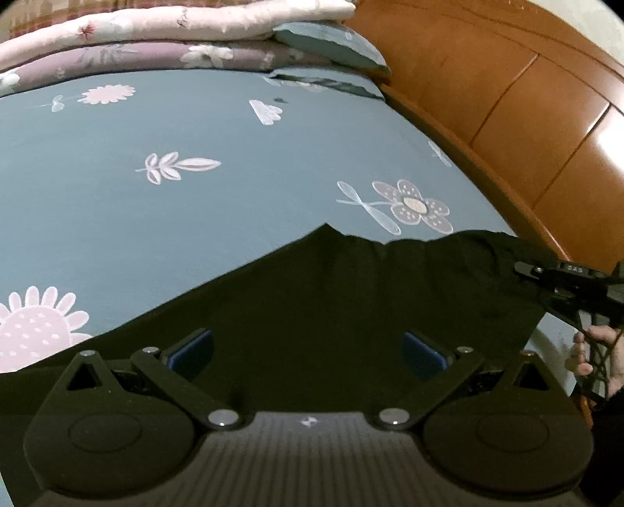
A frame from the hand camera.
Distance from the surface at (537,328) to the surface at (548,201)? In meters, please. Answer in JSON.
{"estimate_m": 0.327}
What's the distance from my viewpoint to the surface at (146,244)? In meters, please. Answer in JSON.
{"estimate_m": 0.277}
What's the camera's distance to the surface at (273,406)? In meters, please. Answer in JSON.
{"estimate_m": 0.202}
Camera distance of the surface at (160,152)? In meters, please. Answer in JSON.
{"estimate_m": 0.384}
Does the surface at (336,142) or the surface at (415,105) sit farther from the camera? Answer in JSON.
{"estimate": "surface at (415,105)"}
